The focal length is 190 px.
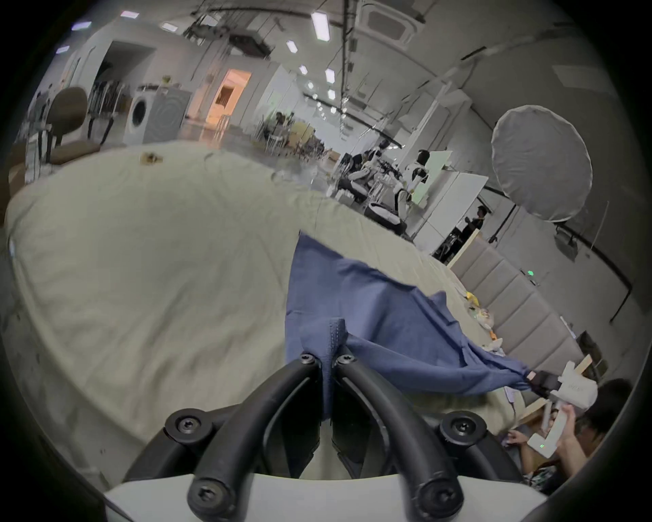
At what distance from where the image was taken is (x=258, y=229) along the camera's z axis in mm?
437

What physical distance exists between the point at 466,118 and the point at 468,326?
298.60 inches

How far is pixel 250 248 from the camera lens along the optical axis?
1.202 feet

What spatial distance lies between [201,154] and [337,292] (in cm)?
87.6

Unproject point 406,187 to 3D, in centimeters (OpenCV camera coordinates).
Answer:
(123.1, -114.1, 268.7)

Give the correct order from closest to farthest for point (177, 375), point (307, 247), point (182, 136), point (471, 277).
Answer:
point (177, 375) < point (307, 247) < point (471, 277) < point (182, 136)

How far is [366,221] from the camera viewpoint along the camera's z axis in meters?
1.03

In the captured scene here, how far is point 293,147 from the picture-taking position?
5.93 m

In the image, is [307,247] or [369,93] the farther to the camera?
[369,93]

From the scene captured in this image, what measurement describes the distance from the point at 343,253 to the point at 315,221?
0.563ft

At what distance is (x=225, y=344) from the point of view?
0.20 metres

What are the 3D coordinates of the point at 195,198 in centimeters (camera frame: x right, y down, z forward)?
(-33.2, -16.1, 40.1)

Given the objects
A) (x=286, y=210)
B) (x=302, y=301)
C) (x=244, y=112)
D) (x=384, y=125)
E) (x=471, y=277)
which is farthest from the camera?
(x=384, y=125)

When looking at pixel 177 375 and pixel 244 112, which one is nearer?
pixel 177 375

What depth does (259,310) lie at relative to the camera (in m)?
0.27

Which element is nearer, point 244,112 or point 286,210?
point 286,210

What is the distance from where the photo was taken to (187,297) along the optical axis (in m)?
0.22

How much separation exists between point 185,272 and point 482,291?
4.504 feet

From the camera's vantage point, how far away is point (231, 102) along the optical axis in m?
4.78

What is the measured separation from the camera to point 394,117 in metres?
5.99

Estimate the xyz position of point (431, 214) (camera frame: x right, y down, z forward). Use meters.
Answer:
(2.049, -0.924, 3.371)

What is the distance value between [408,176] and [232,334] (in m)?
3.17

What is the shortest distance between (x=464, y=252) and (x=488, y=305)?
47.3cm
